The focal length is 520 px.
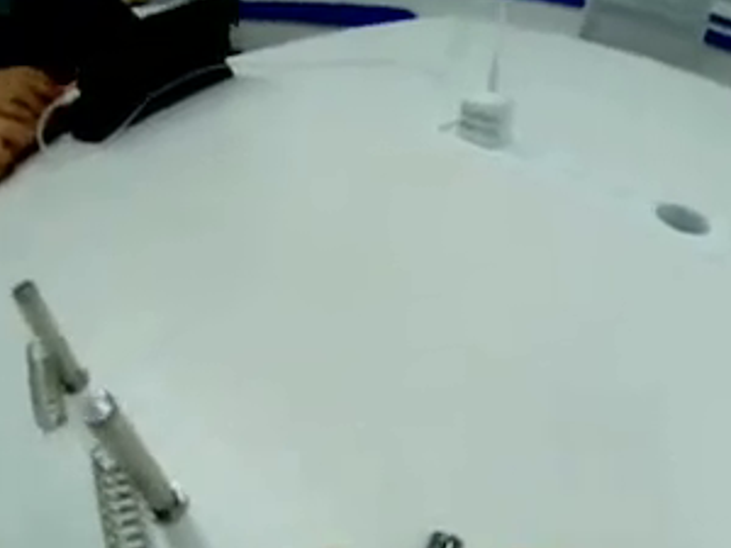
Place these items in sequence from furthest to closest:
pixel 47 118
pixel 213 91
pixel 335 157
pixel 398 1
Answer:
1. pixel 398 1
2. pixel 213 91
3. pixel 47 118
4. pixel 335 157

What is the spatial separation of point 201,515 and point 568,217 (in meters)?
0.263

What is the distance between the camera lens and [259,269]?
27.5 cm

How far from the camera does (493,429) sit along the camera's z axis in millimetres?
182

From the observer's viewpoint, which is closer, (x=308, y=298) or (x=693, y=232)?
(x=308, y=298)

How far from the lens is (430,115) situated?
45.8 centimetres

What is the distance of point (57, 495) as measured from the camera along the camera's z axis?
16.5cm

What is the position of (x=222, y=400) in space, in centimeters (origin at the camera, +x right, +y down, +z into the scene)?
(-6.0, 5.1, 20.2)

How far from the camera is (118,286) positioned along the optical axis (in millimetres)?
273

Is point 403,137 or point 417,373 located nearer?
point 417,373

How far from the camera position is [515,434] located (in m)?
0.179

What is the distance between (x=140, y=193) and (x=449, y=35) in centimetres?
63.6

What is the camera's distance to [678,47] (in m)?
1.358

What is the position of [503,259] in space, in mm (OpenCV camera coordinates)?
(73, -8, 268)

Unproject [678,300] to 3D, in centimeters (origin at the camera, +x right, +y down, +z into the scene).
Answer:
(16.3, 1.2, 23.4)

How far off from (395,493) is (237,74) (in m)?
0.620

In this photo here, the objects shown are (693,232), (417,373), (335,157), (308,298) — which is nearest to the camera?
(417,373)

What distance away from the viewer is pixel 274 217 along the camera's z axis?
12.52 inches

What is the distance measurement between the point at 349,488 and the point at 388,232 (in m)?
0.163

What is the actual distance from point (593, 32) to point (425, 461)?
1.863 metres

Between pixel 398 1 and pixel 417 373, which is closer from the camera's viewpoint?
pixel 417 373

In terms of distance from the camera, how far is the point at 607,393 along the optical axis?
19.0cm

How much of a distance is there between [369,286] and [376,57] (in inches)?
20.25
